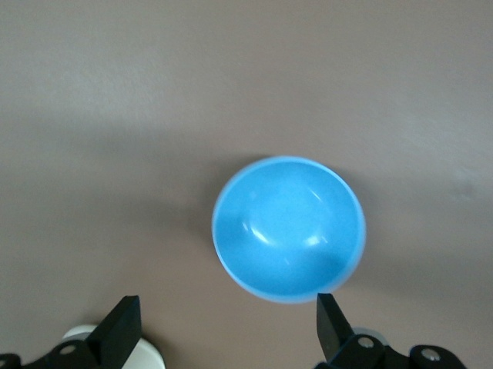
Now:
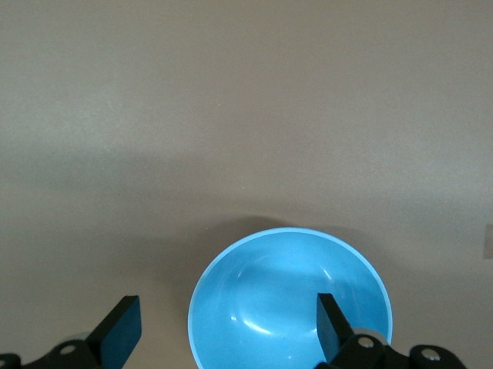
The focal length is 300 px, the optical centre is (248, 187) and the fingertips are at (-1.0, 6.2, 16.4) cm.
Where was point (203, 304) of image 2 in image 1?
[223, 216]
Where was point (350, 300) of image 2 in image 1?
[335, 221]
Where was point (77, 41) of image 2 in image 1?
[127, 10]
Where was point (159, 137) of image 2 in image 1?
[190, 89]
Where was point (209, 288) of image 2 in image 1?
[228, 202]
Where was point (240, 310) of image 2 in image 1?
[251, 223]
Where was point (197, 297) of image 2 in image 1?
[219, 211]
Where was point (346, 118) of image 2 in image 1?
[343, 78]
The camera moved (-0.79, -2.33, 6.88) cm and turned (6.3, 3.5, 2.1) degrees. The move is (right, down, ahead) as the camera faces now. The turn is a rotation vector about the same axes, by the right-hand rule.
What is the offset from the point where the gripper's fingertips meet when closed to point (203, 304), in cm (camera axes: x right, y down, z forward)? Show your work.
Match in image 1: (223, 216)
Lens distortion: small
Without the rotation = (223, 216) rotated by (-6.3, -3.5, -2.1) degrees = (206, 251)
Parallax in y = 251 − 304 = -53 px
Pixels from centre = 251 − 187 = 64 px
Depth = (focal length × move down − pixels from centre × move ahead) ÷ parallax = (300 × (-2.33) − 64 × 6.88) ÷ (-53) = (-699 − 440.32) ÷ (-53) = -1139.32 ÷ (-53) = 21.5 cm
Right of the camera = (x − centre x) × depth ÷ focal length = (203 − 248) × 21.5 ÷ 300 = -3.2 cm
Down from the camera = (y − centre y) × depth ÷ focal length = (304 − 187) × 21.5 ÷ 300 = 8.4 cm
From the fingertips = (right, down, depth) − fingertips = (-3.2, 8.4, 21.5) − (-1.0, 6.2, 16.4) = (-2.2, 2.2, 5.1) cm
Would closing now pinch that exact spot? no
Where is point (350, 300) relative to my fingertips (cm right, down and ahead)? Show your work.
Match in image 1: (335, 221)
Lens distortion: small
Without the rotation = (335, 221) rotated by (-6.3, -3.5, -2.1) degrees = (319, 251)
Parallax in y = 251 − 300 = -49 px
Pixels from centre = 251 − 187 = 64 px
Depth = (focal length × move down − pixels from centre × move ahead) ÷ parallax = (300 × (-2.33) − 64 × 6.88) ÷ (-49) = (-699 − 440.32) ÷ (-49) = -1139.32 ÷ (-49) = 23.3 cm
Right of the camera = (x − centre x) × depth ÷ focal length = (350 − 248) × 23.3 ÷ 300 = 7.9 cm
Down from the camera = (y − centre y) × depth ÷ focal length = (300 − 187) × 23.3 ÷ 300 = 8.8 cm
From the fingertips = (right, down, depth) − fingertips = (7.9, 8.8, 23.3) − (-1.0, 6.2, 16.4) = (8.9, 2.6, 6.9) cm
Would closing now pinch that exact spot? no
